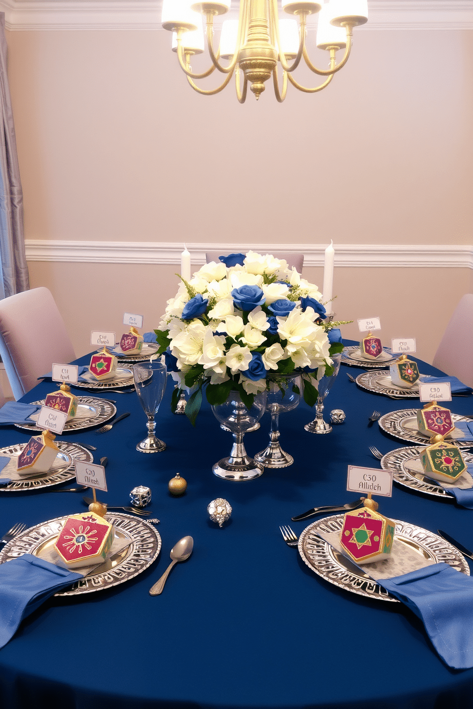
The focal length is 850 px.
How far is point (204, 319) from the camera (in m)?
1.948
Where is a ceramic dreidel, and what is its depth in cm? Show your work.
Position in the image: (367, 534)
Opposite edges: (368, 492), (369, 563)
Size in pixels = √((369 - 368)² + (563 - 492)²) = 71 px
Actual size ≈ 13.4 cm
Distance = focal length × actual size / size in pixels = 850 × 13.4 / 71 = 160.4 cm
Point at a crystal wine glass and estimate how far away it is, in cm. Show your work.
Position in the image: (150, 399)
Opposite edges: (150, 361), (151, 452)
Size in pixels = √((151 - 150)² + (452 - 361)²) = 91 px
Actual size ≈ 22.2 cm
Distance = focal length × actual size / size in pixels = 850 × 22.2 / 91 = 207.4 cm
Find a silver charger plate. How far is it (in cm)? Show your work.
Position in the image: (358, 577)
Opposite edges: (301, 557), (461, 554)
Size in pixels = √((461 - 301)² + (557 - 554)²) = 160 px
Actual size ≈ 30.9 cm
Distance = focal length × actual size / size in pixels = 850 × 30.9 / 160 = 164.2 cm
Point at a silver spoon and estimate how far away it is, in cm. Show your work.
Position in the image: (176, 557)
Opposite edges: (152, 595), (190, 537)
Size in pixels = √((190 - 152)² + (595 - 537)²) = 69 px
Actual size ≈ 13.5 cm
Distance = focal length × actual size / size in pixels = 850 × 13.5 / 69 = 166.3 cm
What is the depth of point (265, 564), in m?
1.641
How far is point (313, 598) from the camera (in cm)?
155.1
